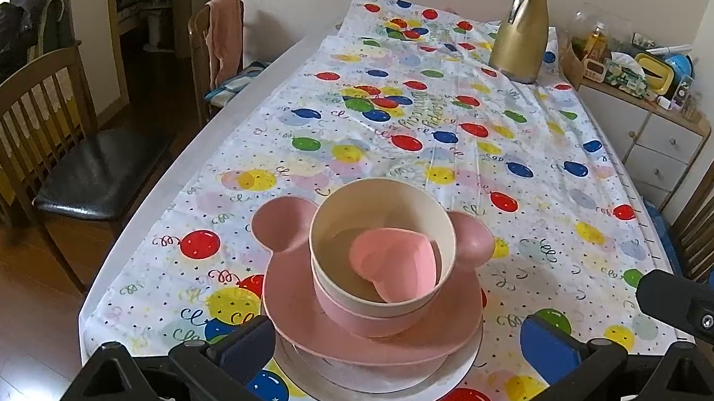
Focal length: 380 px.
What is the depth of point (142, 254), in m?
0.38
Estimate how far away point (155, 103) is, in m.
1.98
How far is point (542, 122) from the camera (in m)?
0.78
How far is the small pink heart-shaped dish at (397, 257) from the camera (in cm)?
32.0
